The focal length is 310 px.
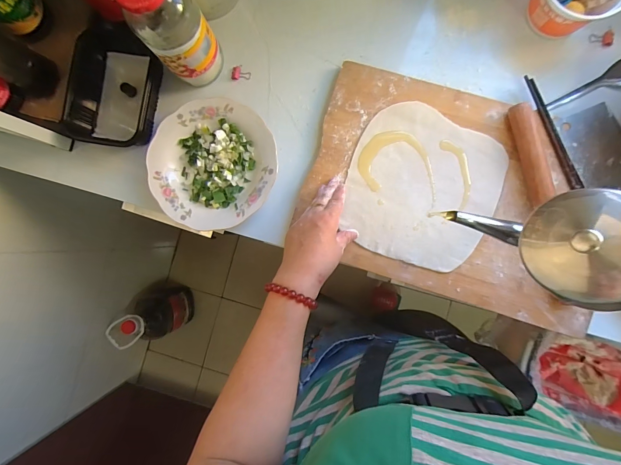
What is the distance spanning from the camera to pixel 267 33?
50.1 centimetres

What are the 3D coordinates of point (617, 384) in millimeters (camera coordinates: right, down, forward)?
(546, 271, 557)

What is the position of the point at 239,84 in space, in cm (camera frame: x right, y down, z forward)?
(-11.3, -23.7, 49.9)

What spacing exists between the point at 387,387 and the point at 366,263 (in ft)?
0.61

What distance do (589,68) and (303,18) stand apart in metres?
0.44

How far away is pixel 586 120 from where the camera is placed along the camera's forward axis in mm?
456

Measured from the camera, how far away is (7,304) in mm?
708

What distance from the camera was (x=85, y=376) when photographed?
3.436ft

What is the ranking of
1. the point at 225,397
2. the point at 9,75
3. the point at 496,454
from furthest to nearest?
the point at 9,75 → the point at 225,397 → the point at 496,454

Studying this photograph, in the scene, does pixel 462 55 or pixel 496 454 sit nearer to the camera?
pixel 496 454

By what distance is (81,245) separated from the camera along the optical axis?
0.95 metres

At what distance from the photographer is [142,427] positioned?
1.12 metres

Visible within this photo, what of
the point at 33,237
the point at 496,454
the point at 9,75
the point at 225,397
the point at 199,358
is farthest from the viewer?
the point at 199,358

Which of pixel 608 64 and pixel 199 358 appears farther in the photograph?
pixel 199 358

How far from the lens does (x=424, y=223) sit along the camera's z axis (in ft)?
1.53

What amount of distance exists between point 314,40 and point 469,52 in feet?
0.80

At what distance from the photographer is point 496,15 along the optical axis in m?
0.48

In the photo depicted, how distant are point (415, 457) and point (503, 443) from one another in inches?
2.59

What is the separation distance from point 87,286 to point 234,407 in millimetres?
953

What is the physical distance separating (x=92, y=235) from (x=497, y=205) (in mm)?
1097

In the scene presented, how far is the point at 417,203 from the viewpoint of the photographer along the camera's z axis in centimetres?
46.7

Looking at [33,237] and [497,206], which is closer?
[497,206]

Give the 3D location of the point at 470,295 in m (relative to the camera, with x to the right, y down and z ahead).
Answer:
(0.234, 0.092, 0.457)
